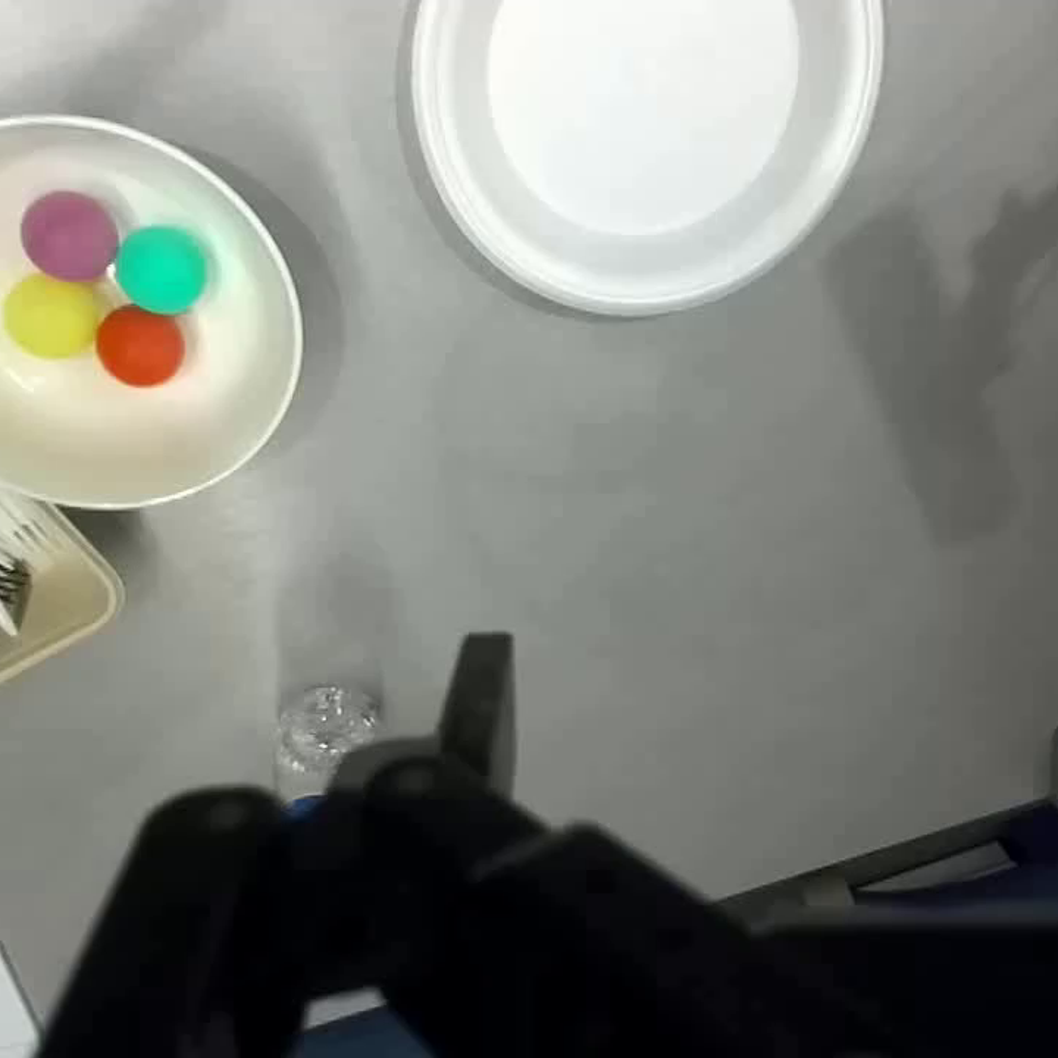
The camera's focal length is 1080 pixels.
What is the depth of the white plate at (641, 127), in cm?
53.5
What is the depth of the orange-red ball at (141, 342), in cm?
50.3
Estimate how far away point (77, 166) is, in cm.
47.7
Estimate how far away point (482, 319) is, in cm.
56.6
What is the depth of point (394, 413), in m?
0.58
